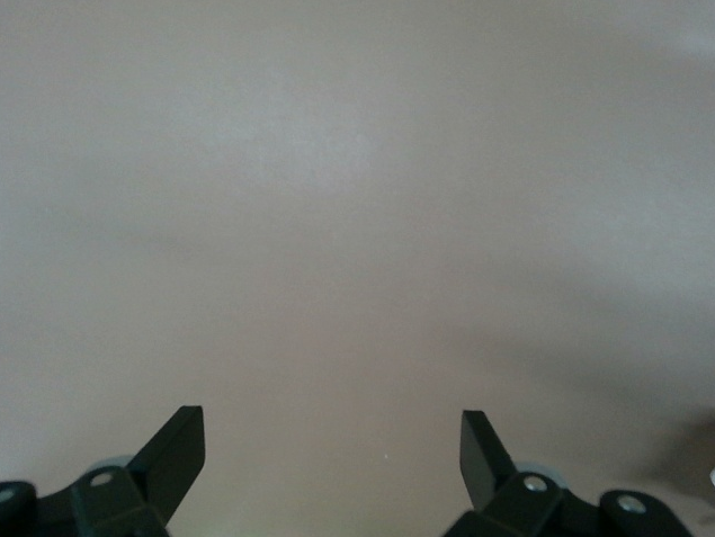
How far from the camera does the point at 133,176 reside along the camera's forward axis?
0.60 m

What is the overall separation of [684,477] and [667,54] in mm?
502

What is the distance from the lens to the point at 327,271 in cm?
57.2

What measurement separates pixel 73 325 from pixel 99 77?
361 mm

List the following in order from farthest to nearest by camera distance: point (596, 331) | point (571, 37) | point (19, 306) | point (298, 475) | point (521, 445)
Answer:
point (19, 306)
point (298, 475)
point (521, 445)
point (596, 331)
point (571, 37)

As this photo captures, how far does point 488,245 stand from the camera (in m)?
0.53

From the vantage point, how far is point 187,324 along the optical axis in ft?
2.04

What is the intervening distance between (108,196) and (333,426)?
45.1cm

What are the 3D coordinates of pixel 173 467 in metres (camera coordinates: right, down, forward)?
(-0.054, 0.059, 0.128)

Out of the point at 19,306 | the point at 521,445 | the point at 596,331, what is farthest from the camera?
the point at 19,306

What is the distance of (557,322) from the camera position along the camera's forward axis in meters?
0.53

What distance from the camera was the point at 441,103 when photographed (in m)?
0.52

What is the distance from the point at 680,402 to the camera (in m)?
0.52

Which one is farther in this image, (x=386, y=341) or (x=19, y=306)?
(x=19, y=306)

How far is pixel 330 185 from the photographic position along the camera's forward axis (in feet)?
1.82

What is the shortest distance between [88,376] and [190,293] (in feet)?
0.75

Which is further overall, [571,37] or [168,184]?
[168,184]

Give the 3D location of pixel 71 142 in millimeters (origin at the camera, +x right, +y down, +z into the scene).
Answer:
(-400, -177, 610)

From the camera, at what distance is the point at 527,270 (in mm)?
530

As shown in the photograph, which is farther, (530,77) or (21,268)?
(21,268)

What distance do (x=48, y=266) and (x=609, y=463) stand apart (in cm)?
82.7

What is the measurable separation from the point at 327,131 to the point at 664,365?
1.644 ft

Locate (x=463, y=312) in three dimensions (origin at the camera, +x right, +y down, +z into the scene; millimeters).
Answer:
(134, 56, 550)
